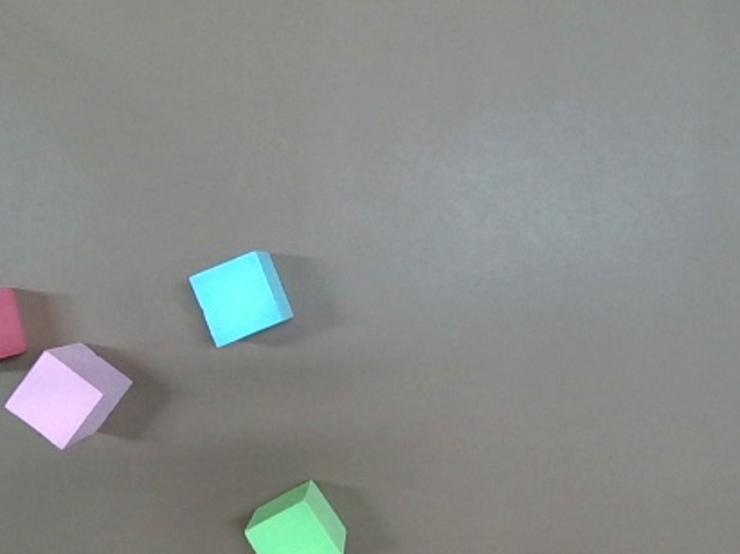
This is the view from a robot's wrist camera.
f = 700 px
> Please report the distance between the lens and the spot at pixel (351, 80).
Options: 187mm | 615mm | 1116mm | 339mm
615mm
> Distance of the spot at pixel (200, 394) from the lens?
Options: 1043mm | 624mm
624mm
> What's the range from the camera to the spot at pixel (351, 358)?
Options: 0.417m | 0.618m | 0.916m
0.618m
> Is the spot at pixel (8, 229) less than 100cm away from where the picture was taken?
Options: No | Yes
Yes
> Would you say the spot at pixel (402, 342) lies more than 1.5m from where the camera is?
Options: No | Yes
No
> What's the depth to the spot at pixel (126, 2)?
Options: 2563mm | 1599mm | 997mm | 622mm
622mm
